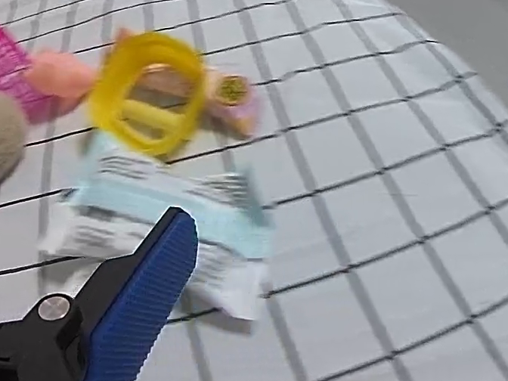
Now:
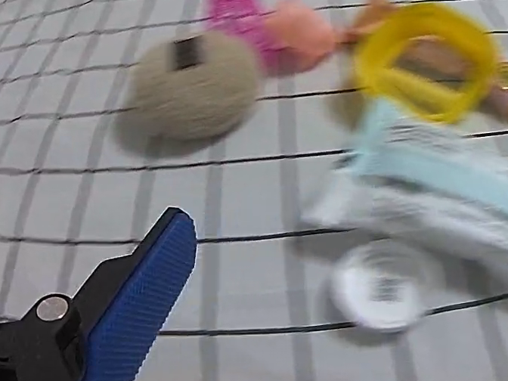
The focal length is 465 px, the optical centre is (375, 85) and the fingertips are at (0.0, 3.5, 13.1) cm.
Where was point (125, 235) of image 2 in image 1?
out of view
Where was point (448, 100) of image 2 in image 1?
[171, 124]
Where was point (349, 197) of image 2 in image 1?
[67, 227]
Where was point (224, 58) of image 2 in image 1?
out of view
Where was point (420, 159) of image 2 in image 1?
[113, 187]
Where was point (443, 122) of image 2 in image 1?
[156, 148]
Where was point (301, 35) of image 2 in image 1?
[52, 82]
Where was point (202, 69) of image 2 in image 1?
out of view
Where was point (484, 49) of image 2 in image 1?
[199, 70]
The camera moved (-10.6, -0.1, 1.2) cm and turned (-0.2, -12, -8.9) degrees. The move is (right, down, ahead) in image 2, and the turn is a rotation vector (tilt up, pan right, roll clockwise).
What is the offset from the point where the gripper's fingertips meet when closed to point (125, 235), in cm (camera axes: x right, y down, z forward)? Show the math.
Match in image 1: out of view, so can't triangulate
Depth by eye ~ 19.7 cm
Right of the camera ~ -12.4 cm
Down from the camera ~ 7.4 cm
Offset = (right, down, depth) - fingertips = (-12.4, 7.4, 19.7) - (0.0, 3.5, 13.1) = (-12.4, 3.9, 6.6) cm
Between the fingers? no
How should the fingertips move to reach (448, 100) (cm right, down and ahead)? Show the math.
Match in image 1: (171, 124)
Lens distortion: too large to triangulate
Depth by eye ~ 26.0 cm
Right of the camera = (x - centre x) * depth / focal length = (448 - 375) * 26.0 / 465 = 4.1 cm
Down from the camera = (y - centre y) * depth / focal length = (100 - 85) * 26.0 / 465 = 0.8 cm
Offset = (right, down, depth) - fingertips = (4.1, 0.8, 26.0) - (0.0, 3.5, 13.1) = (4.1, -2.7, 12.9) cm
Between the fingers? no
